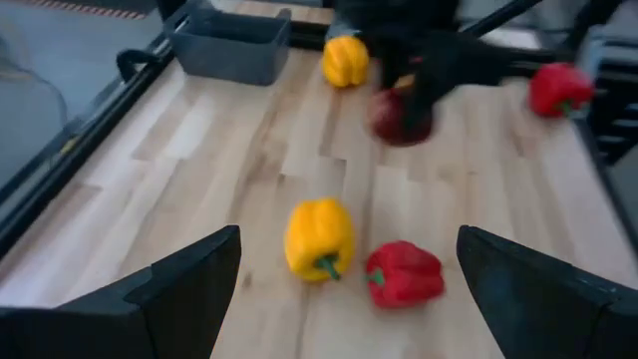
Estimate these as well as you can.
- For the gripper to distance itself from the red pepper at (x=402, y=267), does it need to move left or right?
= left
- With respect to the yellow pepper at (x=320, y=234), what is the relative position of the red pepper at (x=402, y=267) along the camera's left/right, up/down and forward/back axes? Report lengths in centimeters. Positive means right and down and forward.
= 8, 3, -1
